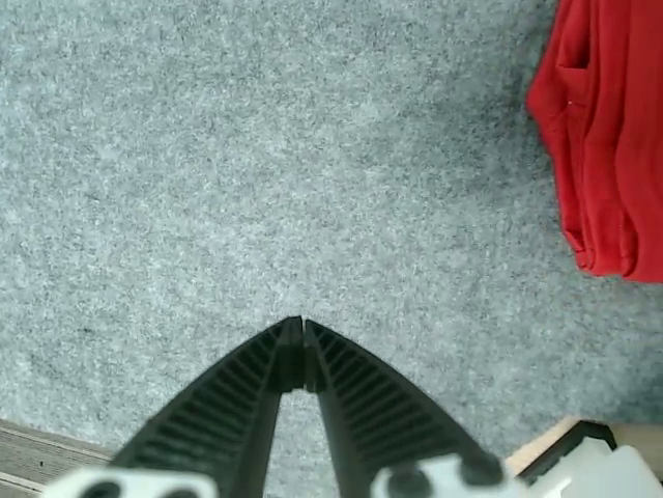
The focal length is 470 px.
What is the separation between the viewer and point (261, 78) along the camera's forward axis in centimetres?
23.2

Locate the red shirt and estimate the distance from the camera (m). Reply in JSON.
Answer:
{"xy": [611, 136], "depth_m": 0.182}

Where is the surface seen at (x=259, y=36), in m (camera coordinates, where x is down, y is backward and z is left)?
(-0.103, -0.228, 0.034)

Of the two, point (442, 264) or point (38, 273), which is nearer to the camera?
point (442, 264)

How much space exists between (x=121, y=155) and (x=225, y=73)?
7.5cm

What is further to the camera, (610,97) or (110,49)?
(110,49)

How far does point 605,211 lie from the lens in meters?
0.19

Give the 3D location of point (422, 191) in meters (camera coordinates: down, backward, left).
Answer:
(-0.028, -0.227, -0.045)

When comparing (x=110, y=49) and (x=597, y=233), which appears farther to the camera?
(x=110, y=49)

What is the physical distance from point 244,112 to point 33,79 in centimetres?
12.5

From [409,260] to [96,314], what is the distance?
18.9cm

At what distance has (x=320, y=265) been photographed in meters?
0.25

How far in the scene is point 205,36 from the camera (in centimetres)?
23.3

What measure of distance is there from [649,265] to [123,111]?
0.26m

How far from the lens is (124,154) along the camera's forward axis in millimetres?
256

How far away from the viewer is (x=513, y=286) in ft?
0.74

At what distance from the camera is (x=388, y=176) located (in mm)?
229

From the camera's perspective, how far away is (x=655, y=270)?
0.19 m
